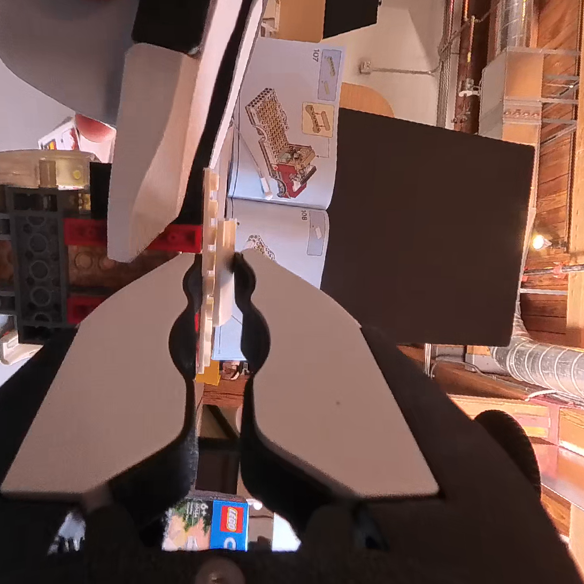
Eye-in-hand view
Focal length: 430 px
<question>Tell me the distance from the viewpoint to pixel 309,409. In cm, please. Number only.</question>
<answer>7.8</answer>
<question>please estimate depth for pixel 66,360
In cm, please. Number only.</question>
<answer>8.0</answer>
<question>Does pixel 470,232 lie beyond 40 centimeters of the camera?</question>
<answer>yep</answer>
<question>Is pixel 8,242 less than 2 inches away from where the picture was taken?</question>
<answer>nope</answer>
